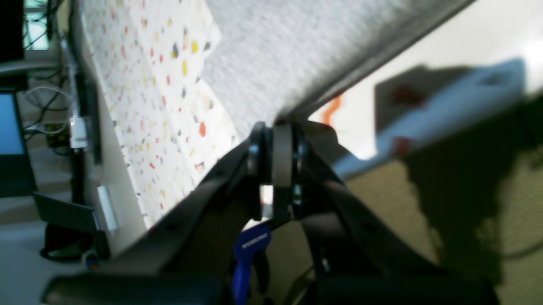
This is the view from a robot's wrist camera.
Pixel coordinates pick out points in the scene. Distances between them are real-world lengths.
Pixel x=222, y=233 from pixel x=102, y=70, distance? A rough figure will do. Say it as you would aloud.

five hundred thirty-six millimetres

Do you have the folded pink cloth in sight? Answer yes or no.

no

